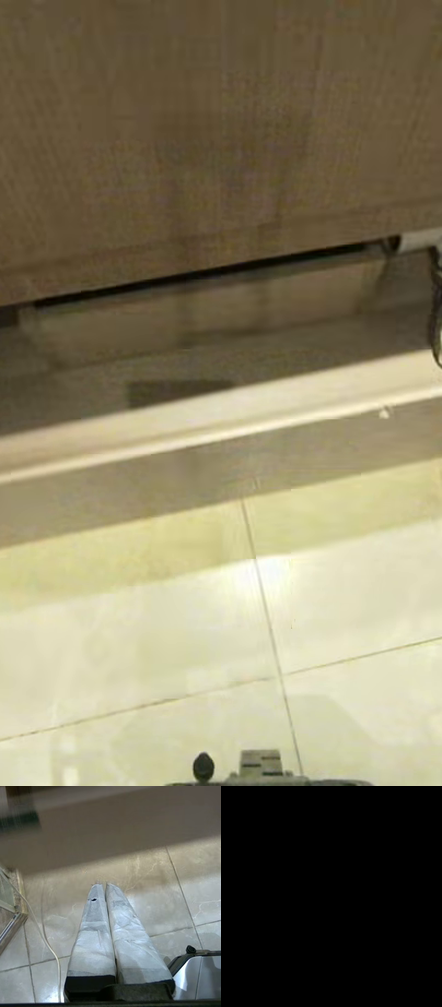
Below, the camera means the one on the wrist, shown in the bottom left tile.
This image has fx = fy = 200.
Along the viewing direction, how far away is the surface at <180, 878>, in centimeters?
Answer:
77.4 cm
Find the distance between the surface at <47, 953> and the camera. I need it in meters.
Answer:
0.655 m
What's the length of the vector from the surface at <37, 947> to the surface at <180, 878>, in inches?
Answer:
22.6 in
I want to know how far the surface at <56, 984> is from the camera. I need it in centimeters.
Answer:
63.2 cm
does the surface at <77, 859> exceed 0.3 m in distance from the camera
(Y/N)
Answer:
Y
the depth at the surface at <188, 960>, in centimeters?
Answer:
44.7 cm
